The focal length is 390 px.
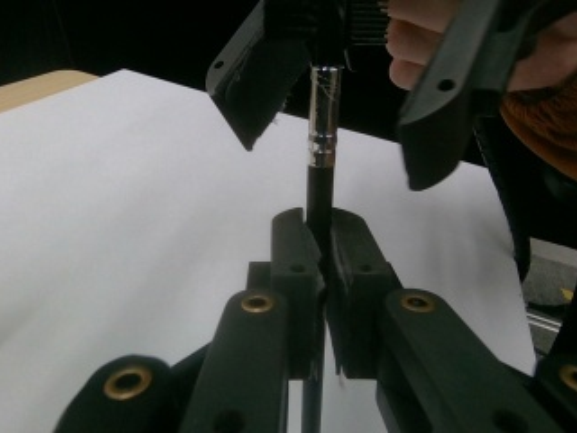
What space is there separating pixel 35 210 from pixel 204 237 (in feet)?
0.40

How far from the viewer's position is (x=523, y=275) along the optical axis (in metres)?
0.32

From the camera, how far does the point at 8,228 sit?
256 millimetres

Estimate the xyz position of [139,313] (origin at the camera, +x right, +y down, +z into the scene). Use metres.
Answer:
(-0.085, 0.055, 0.221)

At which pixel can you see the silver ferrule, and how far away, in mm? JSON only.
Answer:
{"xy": [323, 123], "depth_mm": 90}

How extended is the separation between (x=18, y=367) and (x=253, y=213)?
0.18 metres

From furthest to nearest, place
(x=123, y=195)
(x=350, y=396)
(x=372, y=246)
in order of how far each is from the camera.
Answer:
(x=123, y=195) > (x=350, y=396) > (x=372, y=246)

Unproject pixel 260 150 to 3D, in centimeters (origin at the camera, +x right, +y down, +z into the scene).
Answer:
(-2.9, -6.8, 40.6)

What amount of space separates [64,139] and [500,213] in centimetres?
42.0

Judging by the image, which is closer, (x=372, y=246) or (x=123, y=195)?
(x=372, y=246)

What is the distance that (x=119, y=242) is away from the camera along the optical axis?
26.4cm

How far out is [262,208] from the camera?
12.78 inches

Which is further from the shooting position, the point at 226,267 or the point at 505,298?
the point at 505,298

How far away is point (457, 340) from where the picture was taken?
62 millimetres

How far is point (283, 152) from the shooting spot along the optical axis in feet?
1.34

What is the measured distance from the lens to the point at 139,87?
1.603ft

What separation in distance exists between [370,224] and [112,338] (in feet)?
0.70

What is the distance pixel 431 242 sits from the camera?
0.33m
